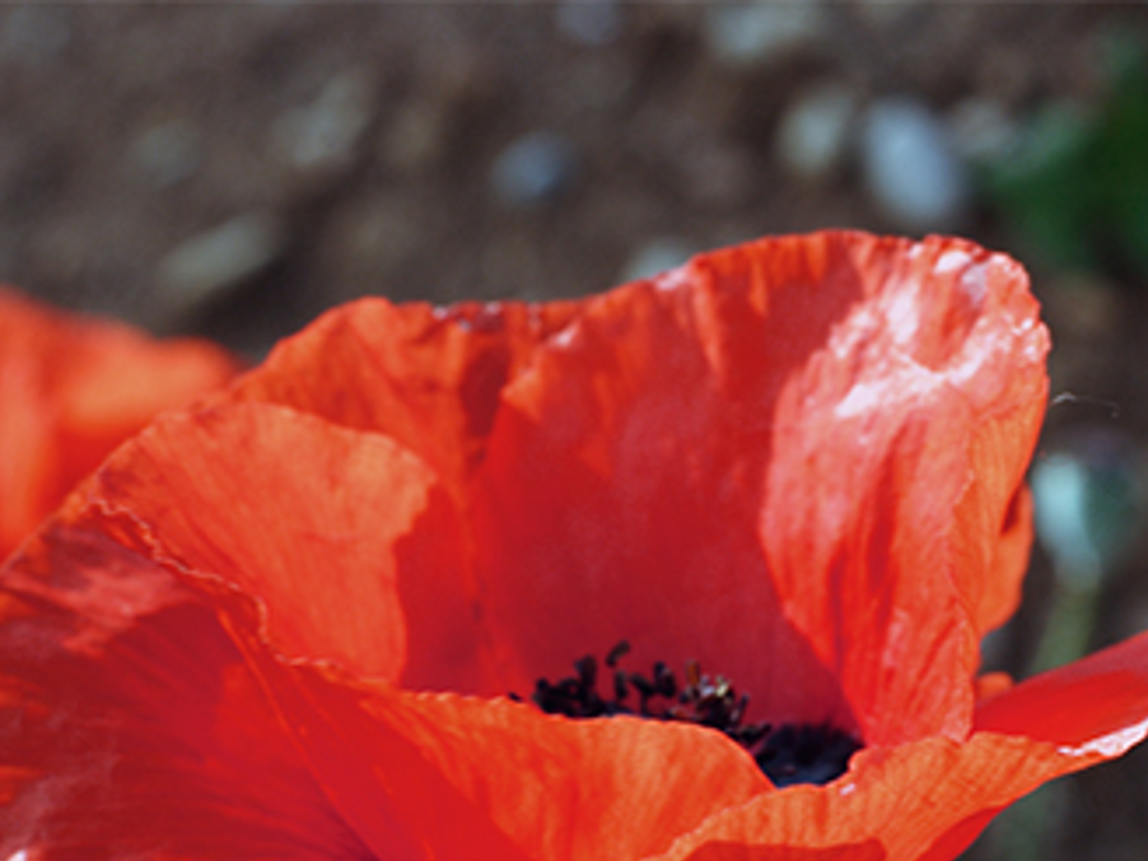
Tell me which of the black flower center at pixel [698, 708] and the pebble at pixel [911, 166] is more distant from the lens.
The pebble is more distant.

